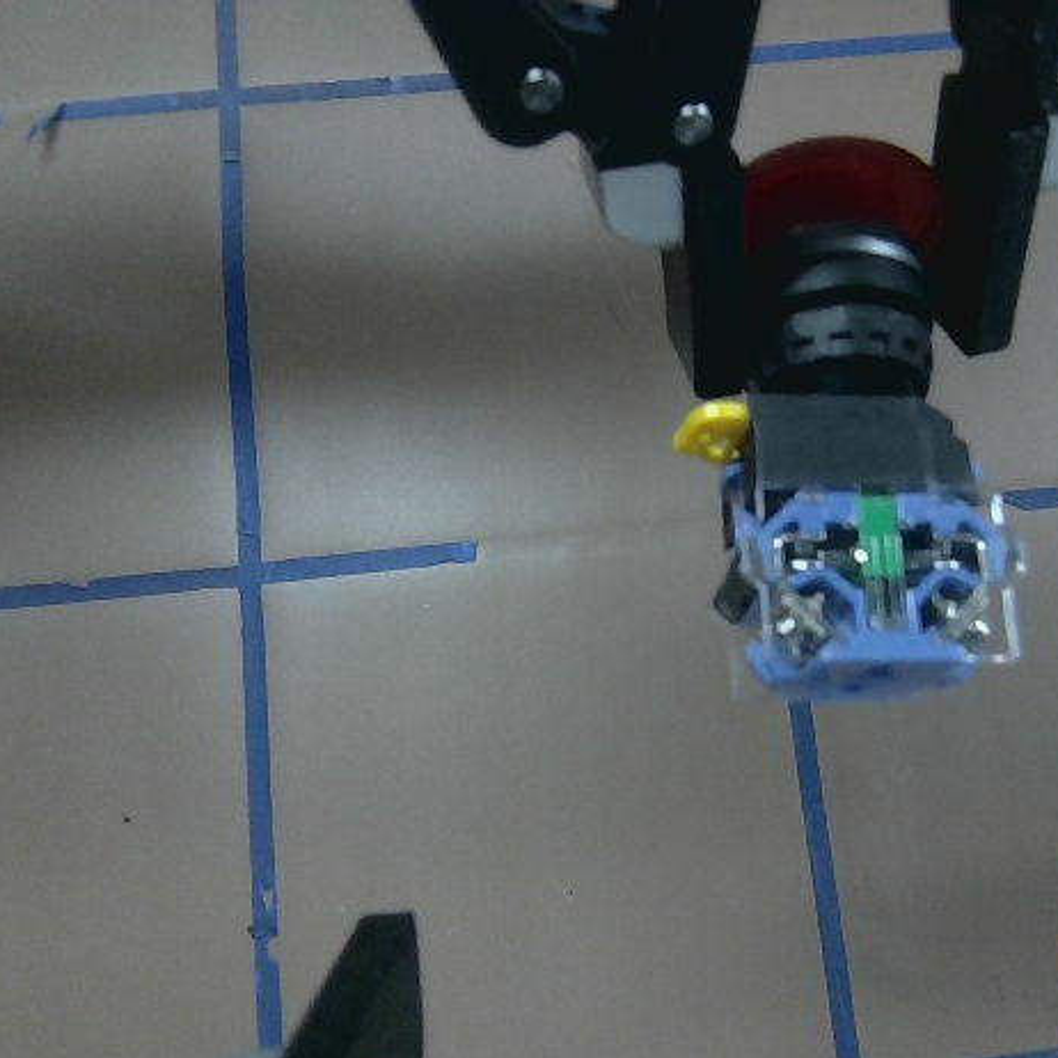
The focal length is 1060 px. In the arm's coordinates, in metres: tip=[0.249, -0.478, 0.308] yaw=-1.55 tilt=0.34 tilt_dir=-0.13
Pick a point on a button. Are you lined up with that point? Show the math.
Button: at (871, 553)
Going straight down, the gripper lands at: (653, 858)
Gap right in the picture ~ 0.024 m
Gap up in the picture ~ 0.060 m
Picture right, in the arm's axes = (cos(yaw), sin(yaw)) = (cos(-1.55), sin(-1.55)) = (0.021, -1.000)
Picture up, in the arm's axes = (-sin(yaw), cos(yaw)) = (1.000, 0.021)
Move = gap right * picture right + gap up * picture up = 0.024 * (0.021, -1.000) + 0.060 * (1.000, 0.021) = (0.061, -0.023) m
Target = tip + move = (0.249, -0.478) + (0.061, -0.023) = (0.310, -0.501) m
Length of the move = sqrt(0.061**2 + (-0.023)**2) = 0.065 m
Lined up (within 0.02 m)? 0.065 >= 0.02, so no
